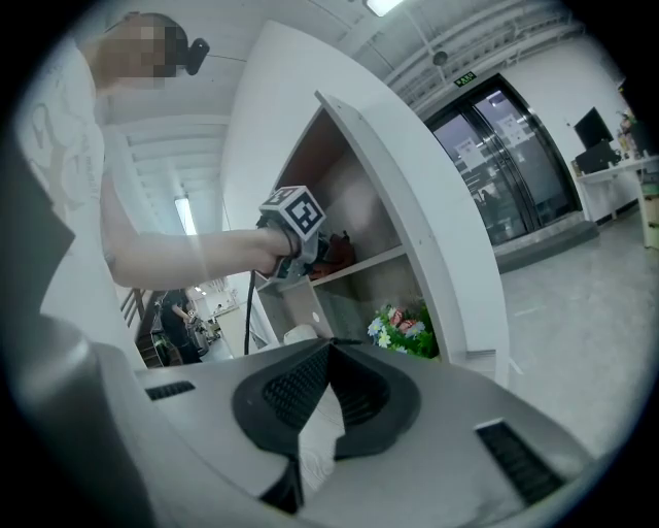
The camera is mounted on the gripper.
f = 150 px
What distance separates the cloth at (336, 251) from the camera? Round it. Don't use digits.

Thirty-seven centimetres.

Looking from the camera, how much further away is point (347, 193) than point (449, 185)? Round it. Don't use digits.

Seventeen centimetres.

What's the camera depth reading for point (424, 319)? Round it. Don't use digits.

Twenty-four centimetres.

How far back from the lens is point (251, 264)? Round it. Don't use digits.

Twenty-two centimetres.

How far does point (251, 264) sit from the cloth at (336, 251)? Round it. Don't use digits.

Twenty centimetres.

